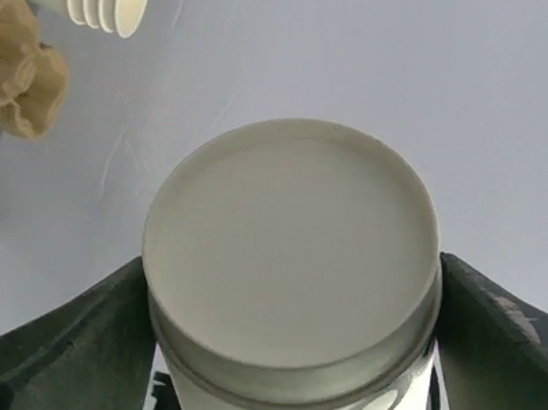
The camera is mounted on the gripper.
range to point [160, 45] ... 0.820 m.
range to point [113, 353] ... 0.115 m.
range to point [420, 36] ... 0.807 m.
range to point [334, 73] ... 0.814 m.
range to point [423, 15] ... 0.805 m.
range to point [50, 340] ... 0.093 m.
